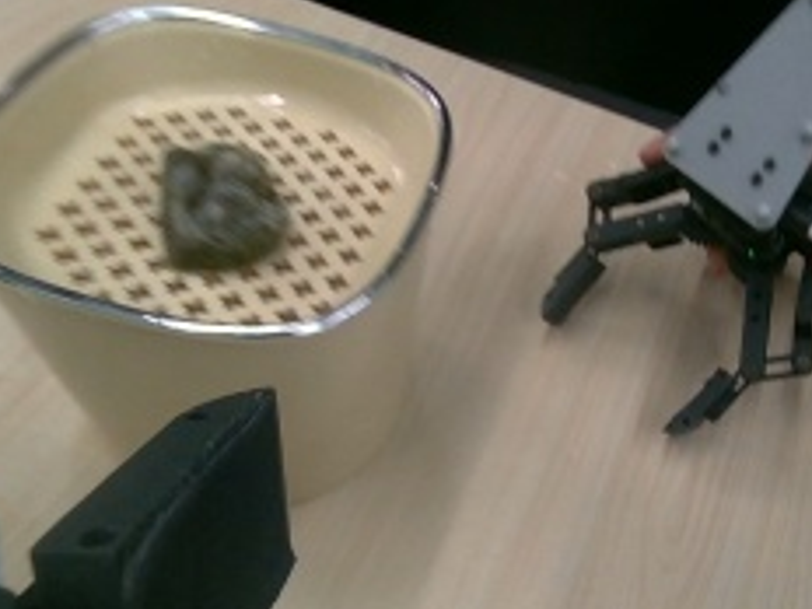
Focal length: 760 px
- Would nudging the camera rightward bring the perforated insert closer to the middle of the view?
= no
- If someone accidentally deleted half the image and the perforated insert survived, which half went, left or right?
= right
